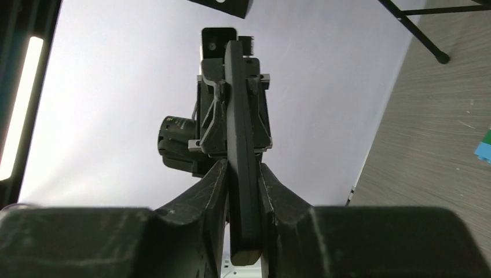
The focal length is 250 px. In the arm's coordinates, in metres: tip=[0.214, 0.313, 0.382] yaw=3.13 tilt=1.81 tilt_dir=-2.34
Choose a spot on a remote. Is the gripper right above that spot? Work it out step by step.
Remote: at (238, 116)
Spot straight below the gripper: right of the picture
Gap right in the picture ≈ 0.028 m, ignoring height (the point only appears left of the landing spot because of the viewpoint)
Gap up in the picture ≈ -0.006 m
Picture right, in the arm's axes = (cos(yaw), sin(yaw)) = (cos(3.13), sin(3.13)) = (-1.000, 0.012)
Picture up, in the arm's axes = (-sin(yaw), cos(yaw)) = (-0.012, -1.000)
Move = gap right × picture right + gap up × picture up = 0.028 × (-1.000, 0.012) + (-0.006) × (-0.012, -1.000) = (-0.028, 0.006) m
Target = tip + move = (0.214, 0.313) + (-0.028, 0.006) = (0.186, 0.319) m
Length of the move = √((-0.028)² + 0.006²) = 0.029 m
Lined up (within 0.02 m)? 0.029 ≥ 0.02, so no
